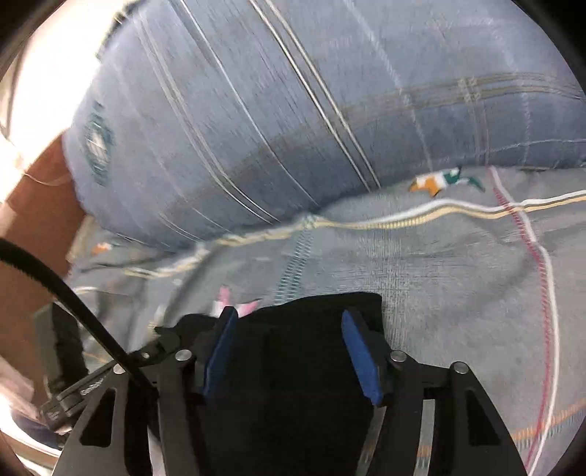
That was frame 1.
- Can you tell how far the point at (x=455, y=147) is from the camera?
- 17.9 cm from the camera.
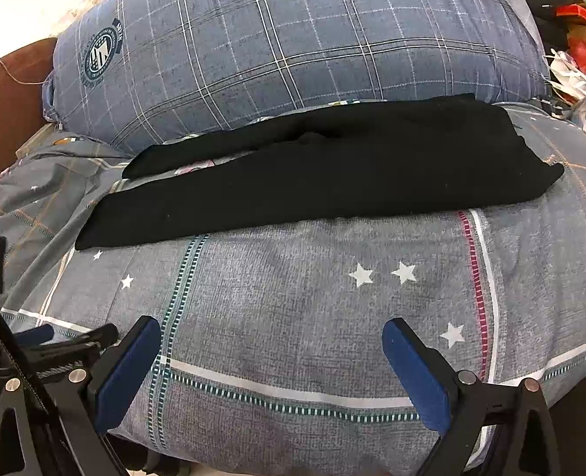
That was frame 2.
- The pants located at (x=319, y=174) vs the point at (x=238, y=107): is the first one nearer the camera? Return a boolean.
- True
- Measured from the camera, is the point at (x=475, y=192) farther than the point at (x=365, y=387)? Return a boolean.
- True
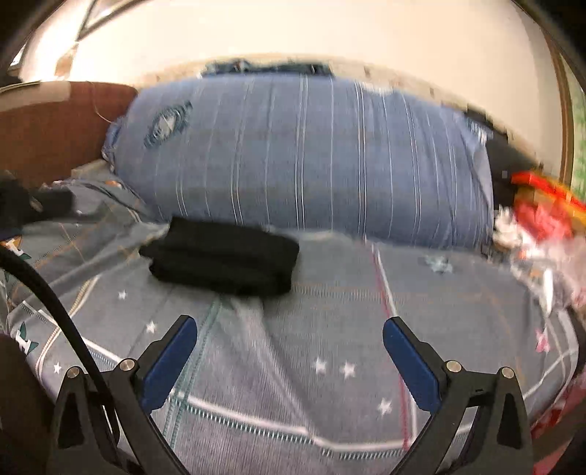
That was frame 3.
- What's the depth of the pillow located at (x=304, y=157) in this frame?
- 51.9 cm from the camera.
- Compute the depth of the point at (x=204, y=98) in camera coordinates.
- It's roughly 50.3 cm from the lens.
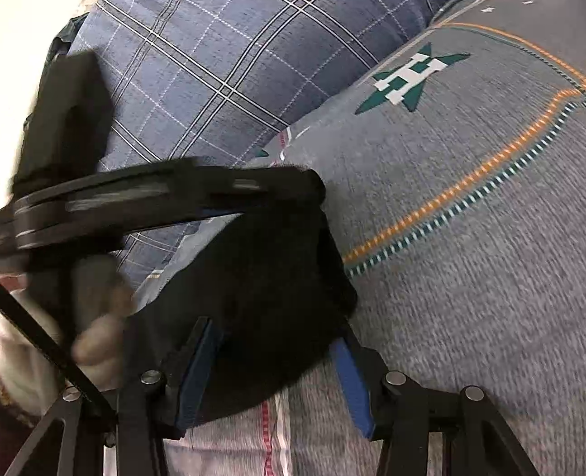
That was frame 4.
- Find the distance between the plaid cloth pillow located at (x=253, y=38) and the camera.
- About 28.9 cm from the camera.
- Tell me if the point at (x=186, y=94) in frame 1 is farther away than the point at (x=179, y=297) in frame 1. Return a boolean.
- False
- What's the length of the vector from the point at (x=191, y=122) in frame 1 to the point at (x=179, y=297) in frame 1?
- approx 24.4 cm
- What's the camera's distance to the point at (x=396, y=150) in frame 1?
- 20.7 cm, roughly.
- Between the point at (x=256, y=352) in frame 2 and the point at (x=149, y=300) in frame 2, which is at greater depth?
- The point at (x=149, y=300) in frame 2 is farther.
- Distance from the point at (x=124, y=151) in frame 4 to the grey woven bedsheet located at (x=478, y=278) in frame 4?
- ~48.9 cm
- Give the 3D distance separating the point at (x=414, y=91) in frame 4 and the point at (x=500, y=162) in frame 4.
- Best guess: 9.8 cm.
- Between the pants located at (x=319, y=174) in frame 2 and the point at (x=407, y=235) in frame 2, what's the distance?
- ~9.9 cm
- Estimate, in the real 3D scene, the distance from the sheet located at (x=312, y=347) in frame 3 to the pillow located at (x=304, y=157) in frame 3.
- 44.5 cm or so.
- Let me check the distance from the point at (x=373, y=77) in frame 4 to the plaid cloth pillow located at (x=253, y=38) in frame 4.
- They're about 16.9 cm apart.
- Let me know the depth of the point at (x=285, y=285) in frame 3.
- Somewhere near 27.0 cm.
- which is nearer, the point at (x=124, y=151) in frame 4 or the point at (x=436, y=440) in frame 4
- Going with the point at (x=436, y=440) in frame 4.
